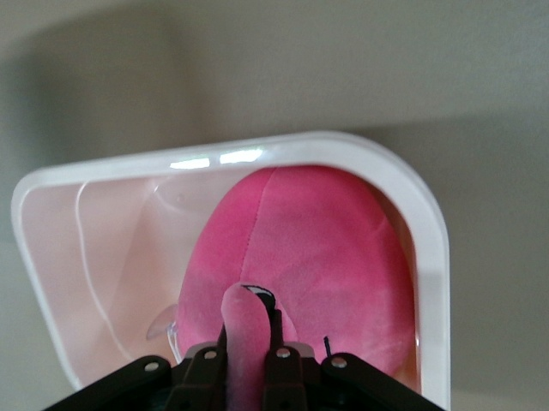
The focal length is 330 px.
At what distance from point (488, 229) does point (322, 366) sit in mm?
214

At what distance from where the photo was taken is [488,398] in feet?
0.976

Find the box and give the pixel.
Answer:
(420,223)

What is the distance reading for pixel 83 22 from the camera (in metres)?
0.351

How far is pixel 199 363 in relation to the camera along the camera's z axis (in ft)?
0.368

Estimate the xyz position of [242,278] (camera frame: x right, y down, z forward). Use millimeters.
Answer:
(-18, 37, 170)

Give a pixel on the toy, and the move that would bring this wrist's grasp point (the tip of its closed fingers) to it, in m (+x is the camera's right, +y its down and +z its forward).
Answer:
(300, 247), offset (0.024, -0.037, 0.021)

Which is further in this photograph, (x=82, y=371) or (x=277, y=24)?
(x=82, y=371)

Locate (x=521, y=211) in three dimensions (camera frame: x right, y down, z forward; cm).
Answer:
(18.3, 0.4, 24.5)

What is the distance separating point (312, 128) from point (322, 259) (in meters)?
0.141

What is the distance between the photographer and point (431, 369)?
183 mm

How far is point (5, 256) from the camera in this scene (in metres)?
0.549

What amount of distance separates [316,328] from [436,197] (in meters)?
0.156

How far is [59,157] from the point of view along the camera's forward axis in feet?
1.399

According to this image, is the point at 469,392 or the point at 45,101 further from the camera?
the point at 45,101

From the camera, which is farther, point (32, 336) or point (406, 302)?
point (32, 336)

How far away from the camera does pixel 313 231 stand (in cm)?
19.1

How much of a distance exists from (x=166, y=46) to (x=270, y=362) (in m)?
0.310

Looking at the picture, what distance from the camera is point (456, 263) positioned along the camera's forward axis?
0.274 metres
